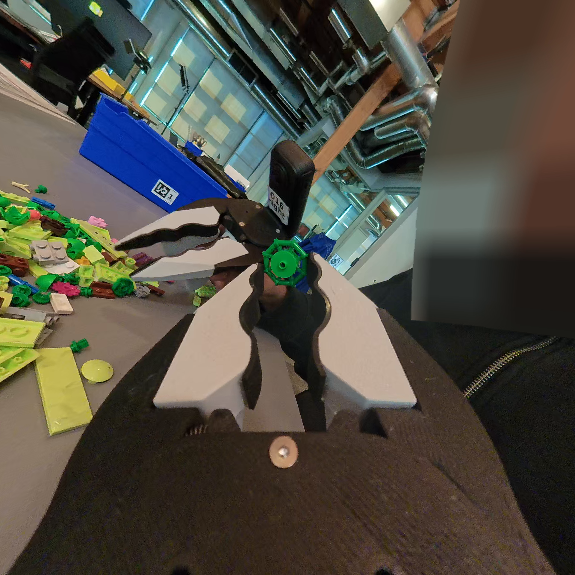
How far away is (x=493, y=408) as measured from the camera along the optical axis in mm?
196

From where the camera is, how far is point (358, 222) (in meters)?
4.144

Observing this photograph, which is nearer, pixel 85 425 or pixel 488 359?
pixel 85 425

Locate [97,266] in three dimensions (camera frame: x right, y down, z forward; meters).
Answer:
(-0.149, -0.017, 0.189)

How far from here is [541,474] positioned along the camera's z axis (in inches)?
6.09

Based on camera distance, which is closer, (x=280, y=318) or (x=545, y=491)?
(x=545, y=491)

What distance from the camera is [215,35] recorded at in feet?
16.127

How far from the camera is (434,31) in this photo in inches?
87.54

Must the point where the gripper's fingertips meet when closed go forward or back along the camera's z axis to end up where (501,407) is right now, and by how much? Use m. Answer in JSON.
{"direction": "forward", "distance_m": 0.041}

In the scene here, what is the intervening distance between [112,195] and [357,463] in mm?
458

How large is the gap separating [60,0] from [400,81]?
501.1 centimetres

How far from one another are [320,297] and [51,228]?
0.213 metres

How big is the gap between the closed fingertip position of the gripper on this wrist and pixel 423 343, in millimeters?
215

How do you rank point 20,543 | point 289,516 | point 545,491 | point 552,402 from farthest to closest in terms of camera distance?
point 552,402 > point 545,491 > point 20,543 > point 289,516

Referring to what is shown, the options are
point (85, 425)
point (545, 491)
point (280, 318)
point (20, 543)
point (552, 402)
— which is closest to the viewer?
point (20, 543)

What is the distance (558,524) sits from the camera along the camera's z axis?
139 millimetres

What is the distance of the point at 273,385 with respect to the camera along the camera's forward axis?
10.40 inches

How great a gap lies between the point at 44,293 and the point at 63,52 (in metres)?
2.299

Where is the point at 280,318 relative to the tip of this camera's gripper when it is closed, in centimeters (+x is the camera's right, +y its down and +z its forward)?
(-1.1, 6.2, 21.5)

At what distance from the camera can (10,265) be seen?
0.489 feet

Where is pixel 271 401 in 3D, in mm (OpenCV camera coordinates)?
(-16, 113, 239)

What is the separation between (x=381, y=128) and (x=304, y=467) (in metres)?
3.654

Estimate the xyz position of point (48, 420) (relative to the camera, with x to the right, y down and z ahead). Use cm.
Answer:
(-10.6, 5.9, 10.8)

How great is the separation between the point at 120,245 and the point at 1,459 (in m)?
0.148

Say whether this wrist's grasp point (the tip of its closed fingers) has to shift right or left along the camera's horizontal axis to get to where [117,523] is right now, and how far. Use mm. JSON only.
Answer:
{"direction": "left", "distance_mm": 29}

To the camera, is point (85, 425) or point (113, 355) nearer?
point (85, 425)

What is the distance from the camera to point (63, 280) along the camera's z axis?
0.172 meters
